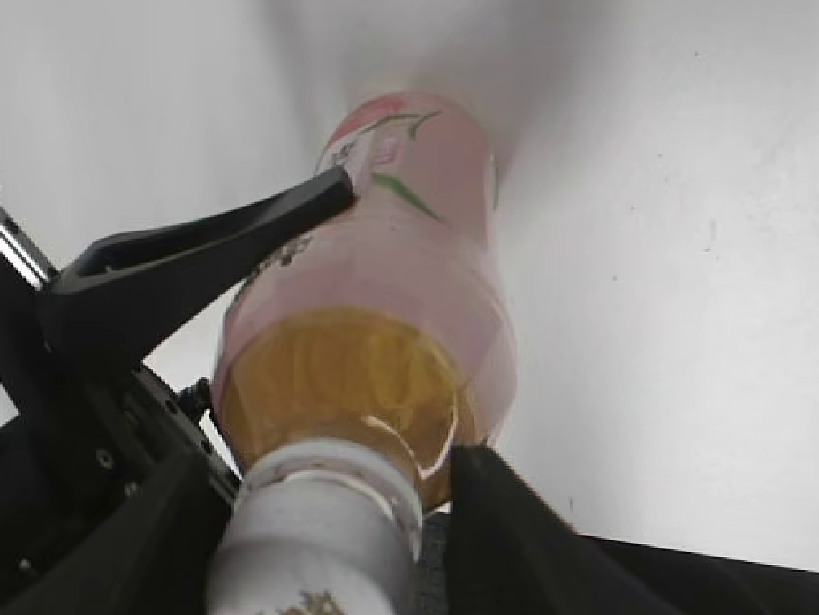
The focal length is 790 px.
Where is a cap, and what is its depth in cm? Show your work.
Location: (312, 569)
Opposite edges: (214, 557), (409, 602)
Apparent span = √((409 - 214)² + (602 - 557)²) = 200 px
True span ≈ 2.9 cm
Distance = focal length · true span / apparent span = 790 · 2.9 / 200 = 11.5 cm
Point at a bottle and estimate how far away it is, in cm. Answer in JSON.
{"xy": [365, 357], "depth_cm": 14.6}
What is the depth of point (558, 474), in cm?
34.0
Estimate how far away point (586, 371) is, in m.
0.312
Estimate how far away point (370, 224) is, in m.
0.181
